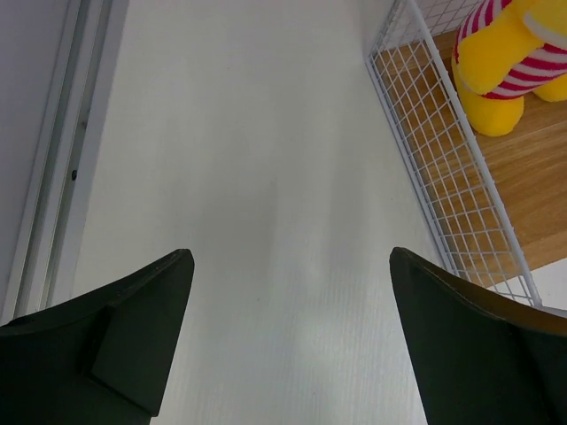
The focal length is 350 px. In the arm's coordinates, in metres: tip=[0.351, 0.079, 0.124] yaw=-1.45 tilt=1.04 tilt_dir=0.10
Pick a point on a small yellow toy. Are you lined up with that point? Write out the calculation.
Small yellow toy: at (510, 44)
Where the gripper would land, going straight down: (286, 263)
Error right in the image ≈ 0.113 m
Error up in the image ≈ 0.108 m
Image right, in the arm's axes = (cos(yaw), sin(yaw)) = (cos(-1.45), sin(-1.45)) = (0.121, -0.993)
Image up, in the arm's axes = (-sin(yaw), cos(yaw)) = (0.993, 0.121)
Move = error right · image right + error up · image up = 0.113 · (0.121, -0.993) + 0.108 · (0.993, 0.121) = (0.121, -0.099) m
Target = tip + move = (0.351, 0.079) + (0.121, -0.099) = (0.472, -0.020) m
Distance to move = √(0.121² + (-0.099)²) = 0.156 m
Lined up (within 0.02 m)? 0.156 ≥ 0.02, so no
